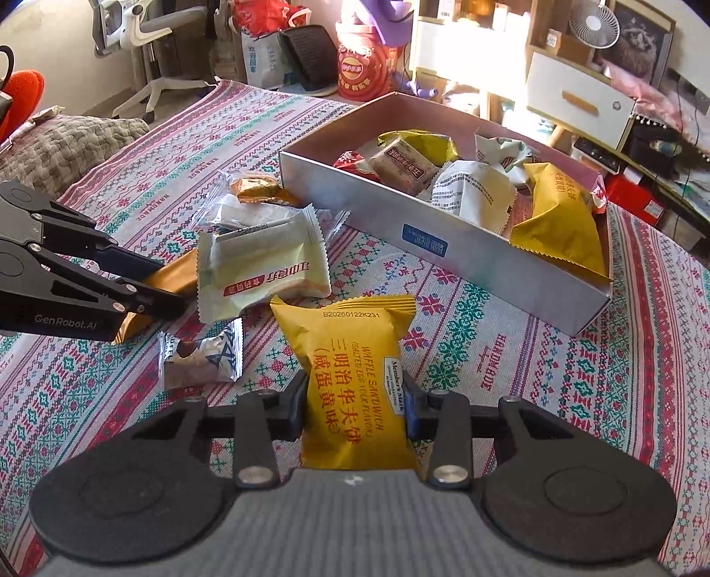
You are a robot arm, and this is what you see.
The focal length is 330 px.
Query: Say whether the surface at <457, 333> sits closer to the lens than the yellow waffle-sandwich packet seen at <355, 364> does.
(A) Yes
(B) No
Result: B
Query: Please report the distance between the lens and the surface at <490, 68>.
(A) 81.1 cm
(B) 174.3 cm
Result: A
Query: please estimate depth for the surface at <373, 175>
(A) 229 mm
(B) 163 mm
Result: A
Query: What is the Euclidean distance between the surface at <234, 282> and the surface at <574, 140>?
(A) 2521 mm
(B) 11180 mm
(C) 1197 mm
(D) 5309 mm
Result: C
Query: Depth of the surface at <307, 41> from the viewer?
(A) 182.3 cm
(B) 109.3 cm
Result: B
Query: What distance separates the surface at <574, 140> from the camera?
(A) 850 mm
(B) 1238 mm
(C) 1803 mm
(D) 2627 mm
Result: A
